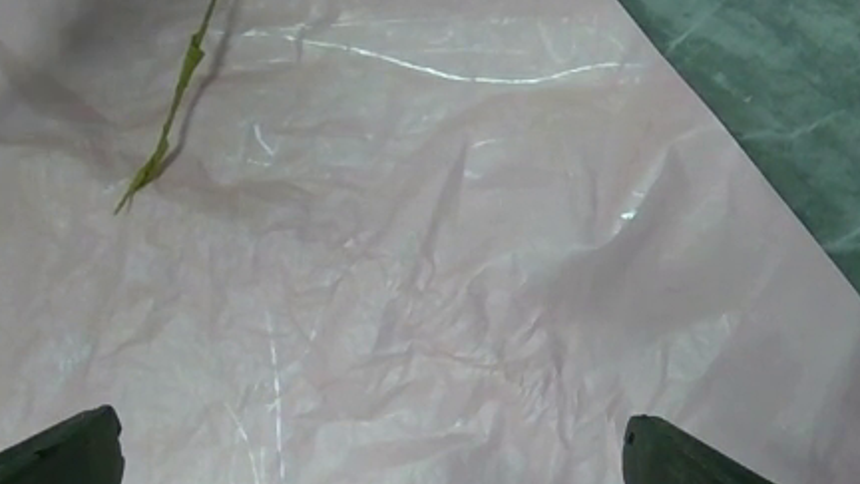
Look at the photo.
<question>Is the pink paper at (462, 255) positioned to the left or right of the gripper in this frame?
a) right
b) left</question>
<answer>a</answer>
<question>Along the approach direction, how far is the pink paper past the fingertips?
a) 49 centimetres
b) 11 centimetres
c) 18 centimetres
d) 30 centimetres</question>
<answer>b</answer>
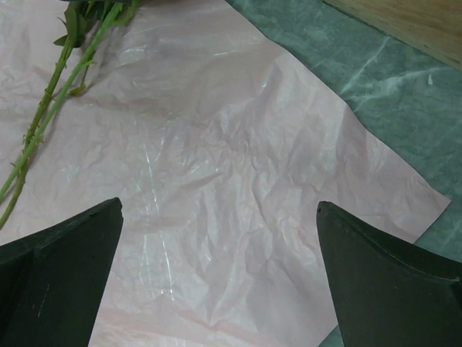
<question>Is the pink paper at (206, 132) positioned to the left or right of the gripper in this frame?
a) right
b) left</question>
<answer>b</answer>
<question>Along the approach direction, how far is the pink paper past the fingertips?
a) 14 centimetres
b) 21 centimetres</question>
<answer>a</answer>
